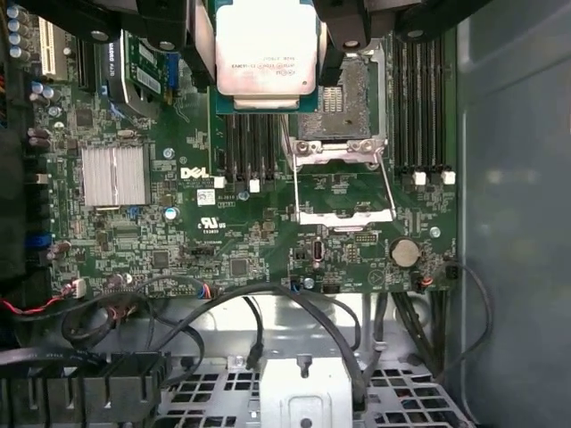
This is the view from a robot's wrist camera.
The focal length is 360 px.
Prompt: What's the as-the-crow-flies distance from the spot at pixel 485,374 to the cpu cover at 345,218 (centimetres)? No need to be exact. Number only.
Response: 14

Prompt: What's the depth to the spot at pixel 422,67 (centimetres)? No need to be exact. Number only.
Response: 25

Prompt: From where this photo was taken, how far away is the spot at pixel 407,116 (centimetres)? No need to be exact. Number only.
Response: 26

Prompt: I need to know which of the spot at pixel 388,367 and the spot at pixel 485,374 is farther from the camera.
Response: spot at pixel 388,367

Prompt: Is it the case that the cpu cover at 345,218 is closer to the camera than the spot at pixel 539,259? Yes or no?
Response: No.

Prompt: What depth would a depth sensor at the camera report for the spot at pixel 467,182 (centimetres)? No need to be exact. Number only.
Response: 25

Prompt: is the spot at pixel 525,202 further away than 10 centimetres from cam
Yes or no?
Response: Yes.

